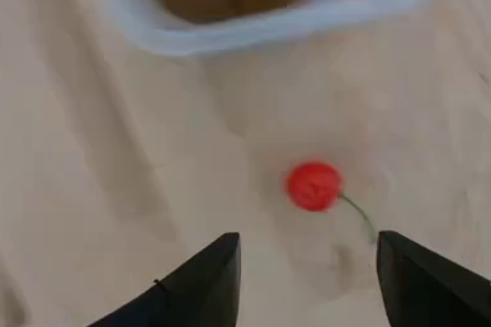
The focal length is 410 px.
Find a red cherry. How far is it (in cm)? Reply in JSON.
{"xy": [314, 185], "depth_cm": 19.3}
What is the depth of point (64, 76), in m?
0.196
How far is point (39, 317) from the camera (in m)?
0.217
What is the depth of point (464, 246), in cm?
20.7
